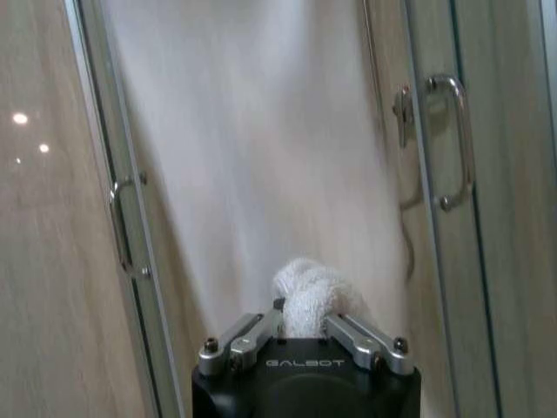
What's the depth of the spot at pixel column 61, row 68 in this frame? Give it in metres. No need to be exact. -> Its depth is about 0.65 m.
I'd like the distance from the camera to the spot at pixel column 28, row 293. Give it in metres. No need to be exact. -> It's roughly 0.63 m from the lens.
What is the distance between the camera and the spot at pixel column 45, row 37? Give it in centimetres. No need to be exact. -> Close to 64 cm.
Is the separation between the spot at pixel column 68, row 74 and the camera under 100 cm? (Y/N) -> Y
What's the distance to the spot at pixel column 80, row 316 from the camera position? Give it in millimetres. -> It's about 666 mm away.
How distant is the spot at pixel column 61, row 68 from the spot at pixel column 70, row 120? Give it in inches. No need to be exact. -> Just about 4 in.
